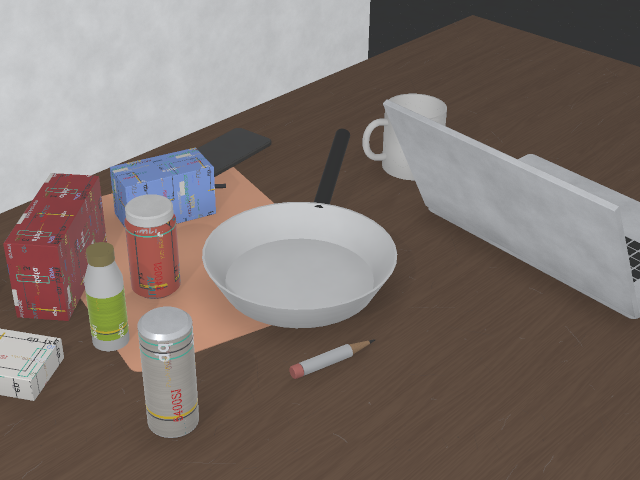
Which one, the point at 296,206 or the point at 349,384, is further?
the point at 296,206

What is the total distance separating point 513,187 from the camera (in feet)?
3.858

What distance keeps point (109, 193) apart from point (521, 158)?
2.018 ft

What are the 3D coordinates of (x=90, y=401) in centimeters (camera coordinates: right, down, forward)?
(-24.5, 17.3, 107.9)

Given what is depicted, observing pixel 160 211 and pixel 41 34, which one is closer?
pixel 160 211

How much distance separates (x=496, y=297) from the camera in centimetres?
124.7

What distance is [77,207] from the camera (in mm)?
1208

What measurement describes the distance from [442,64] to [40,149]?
0.739 m

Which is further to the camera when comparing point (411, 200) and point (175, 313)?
point (411, 200)

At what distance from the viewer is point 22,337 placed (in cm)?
112.2

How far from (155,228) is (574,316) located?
51.1cm

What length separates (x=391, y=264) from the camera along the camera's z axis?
1232mm

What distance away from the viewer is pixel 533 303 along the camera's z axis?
48.73 inches

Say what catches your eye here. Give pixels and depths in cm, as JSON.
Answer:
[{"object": "box", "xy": [167, 180], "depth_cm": 133.7}, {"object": "marker", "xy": [326, 359], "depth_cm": 112.3}]

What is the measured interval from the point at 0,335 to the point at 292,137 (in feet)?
2.073

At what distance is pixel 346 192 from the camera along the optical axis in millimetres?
1460

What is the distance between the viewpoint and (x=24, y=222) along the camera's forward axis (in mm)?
1178

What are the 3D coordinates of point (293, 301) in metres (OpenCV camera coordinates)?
(-0.032, 0.075, 1.226)
